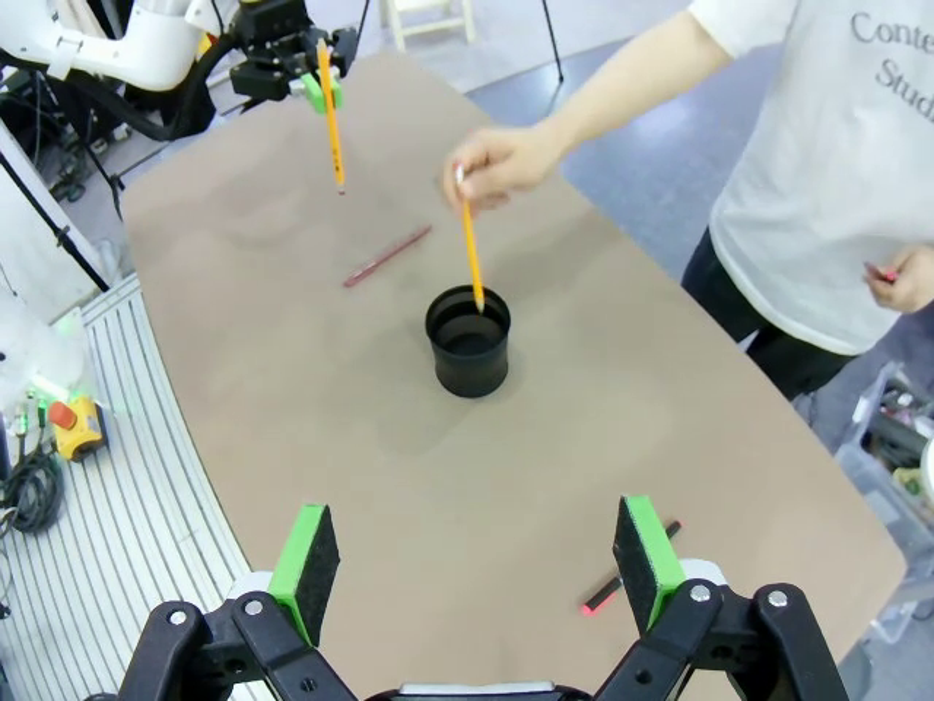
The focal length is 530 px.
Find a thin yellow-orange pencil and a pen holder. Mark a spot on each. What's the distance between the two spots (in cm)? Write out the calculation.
Thin yellow-orange pencil: pixel (323, 47), depth ≈ 38.6 cm
Pen holder: pixel (469, 339), depth ≈ 57.4 cm
Difference in the image plane ≈ 27.5 cm
Depth difference = 57.4 - 38.6 = 18.8 cm
Total distance = sqrt(difference in the image plane^2 + depth difference^2) = sqrt(27.5^2 + 18.8^2) = 33.3 cm
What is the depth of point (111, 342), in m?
0.804
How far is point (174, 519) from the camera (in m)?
0.662
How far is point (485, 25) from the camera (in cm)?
262.3
